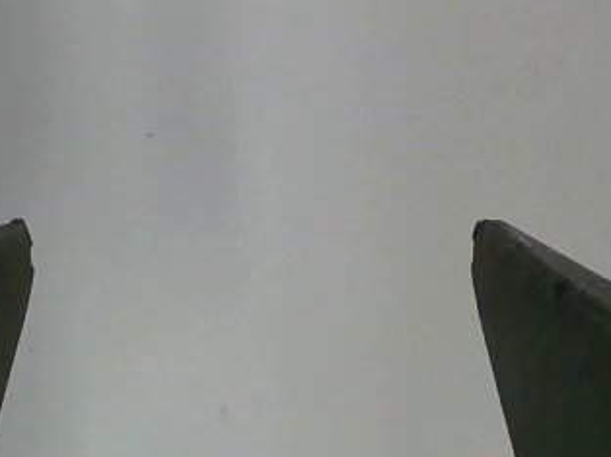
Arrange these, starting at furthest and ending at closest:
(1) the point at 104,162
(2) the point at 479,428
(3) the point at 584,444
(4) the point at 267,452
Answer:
(2) the point at 479,428, (4) the point at 267,452, (1) the point at 104,162, (3) the point at 584,444

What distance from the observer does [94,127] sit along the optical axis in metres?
0.31

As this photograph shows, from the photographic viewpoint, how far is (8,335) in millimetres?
135

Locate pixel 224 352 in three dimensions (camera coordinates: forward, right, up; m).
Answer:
(0.339, -0.036, -0.054)

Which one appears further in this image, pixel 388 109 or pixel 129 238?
pixel 388 109

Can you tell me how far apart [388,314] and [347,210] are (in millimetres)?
52

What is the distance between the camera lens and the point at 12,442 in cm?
31.5

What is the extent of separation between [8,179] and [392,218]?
17.0cm

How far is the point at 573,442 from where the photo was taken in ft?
0.36

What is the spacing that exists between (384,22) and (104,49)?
12.8 cm

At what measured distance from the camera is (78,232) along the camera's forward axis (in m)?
0.31

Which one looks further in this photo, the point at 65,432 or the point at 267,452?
the point at 267,452

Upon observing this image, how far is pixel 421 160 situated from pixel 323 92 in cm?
5.7

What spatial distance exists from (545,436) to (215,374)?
9.20 inches

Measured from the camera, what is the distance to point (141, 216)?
0.32 m

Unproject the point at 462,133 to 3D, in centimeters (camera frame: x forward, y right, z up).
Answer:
(36.4, 7.4, 4.6)

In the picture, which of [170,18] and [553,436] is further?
[170,18]

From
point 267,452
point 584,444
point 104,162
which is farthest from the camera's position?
point 267,452

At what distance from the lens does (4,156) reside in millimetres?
301

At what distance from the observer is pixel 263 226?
1.109 feet

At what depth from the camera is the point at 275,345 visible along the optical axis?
0.34m

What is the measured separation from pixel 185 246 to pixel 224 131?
52mm

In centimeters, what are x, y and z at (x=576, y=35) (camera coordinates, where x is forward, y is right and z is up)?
(37.8, 13.5, 9.6)
